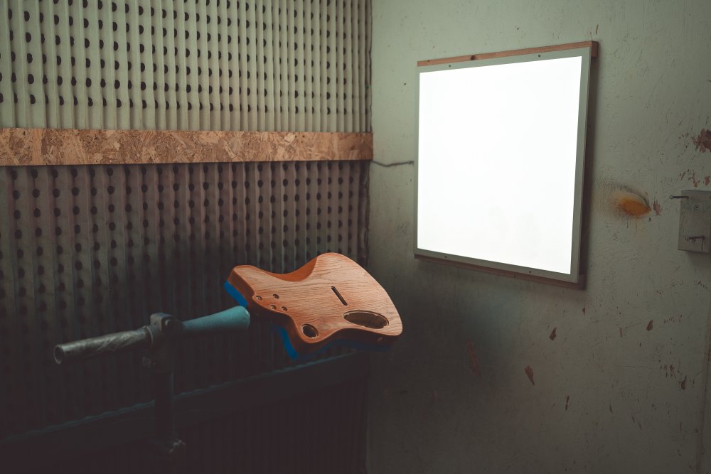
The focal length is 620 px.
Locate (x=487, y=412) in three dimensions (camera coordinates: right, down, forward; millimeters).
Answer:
(576, 767, 2695)

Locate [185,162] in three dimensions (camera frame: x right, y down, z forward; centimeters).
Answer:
(-67, -29, 243)

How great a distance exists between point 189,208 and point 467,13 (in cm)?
141

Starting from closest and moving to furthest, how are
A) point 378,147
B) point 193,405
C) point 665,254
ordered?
point 665,254 < point 193,405 < point 378,147

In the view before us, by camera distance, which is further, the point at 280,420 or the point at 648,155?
the point at 280,420

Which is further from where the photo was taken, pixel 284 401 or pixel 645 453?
pixel 284 401

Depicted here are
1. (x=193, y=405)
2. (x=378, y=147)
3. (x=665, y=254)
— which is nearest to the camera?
(x=665, y=254)

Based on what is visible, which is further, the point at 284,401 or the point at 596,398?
the point at 284,401

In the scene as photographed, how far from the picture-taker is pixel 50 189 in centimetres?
216

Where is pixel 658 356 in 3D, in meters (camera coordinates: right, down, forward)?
(1.05, 0.41, 2.13)

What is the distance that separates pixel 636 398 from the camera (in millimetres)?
2205

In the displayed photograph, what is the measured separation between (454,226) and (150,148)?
1297 millimetres

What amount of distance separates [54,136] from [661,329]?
7.20ft

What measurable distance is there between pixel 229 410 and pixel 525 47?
6.34 feet

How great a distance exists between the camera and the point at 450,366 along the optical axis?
2.85 meters

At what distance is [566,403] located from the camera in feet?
7.93

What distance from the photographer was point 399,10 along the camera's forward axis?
2.88 m

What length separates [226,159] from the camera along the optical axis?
8.34ft

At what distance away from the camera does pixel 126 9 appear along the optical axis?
7.41 ft

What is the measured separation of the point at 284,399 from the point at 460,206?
1.20 meters

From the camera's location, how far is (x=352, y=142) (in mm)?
2977

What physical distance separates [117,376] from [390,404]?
1.38m

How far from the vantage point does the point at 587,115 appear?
7.28ft
